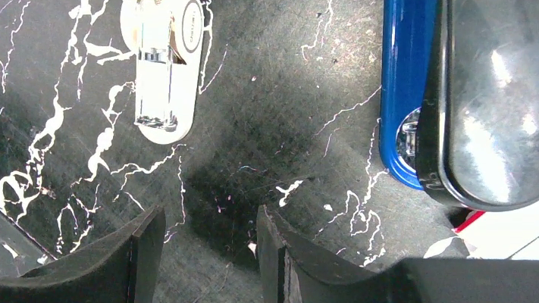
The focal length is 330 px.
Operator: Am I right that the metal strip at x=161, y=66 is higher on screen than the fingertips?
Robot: Yes.
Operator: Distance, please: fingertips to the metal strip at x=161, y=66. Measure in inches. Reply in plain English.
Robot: I'd put it at 2.7 inches.
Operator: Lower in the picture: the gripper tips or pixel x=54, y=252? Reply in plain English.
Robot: Pixel x=54, y=252 is lower in the picture.
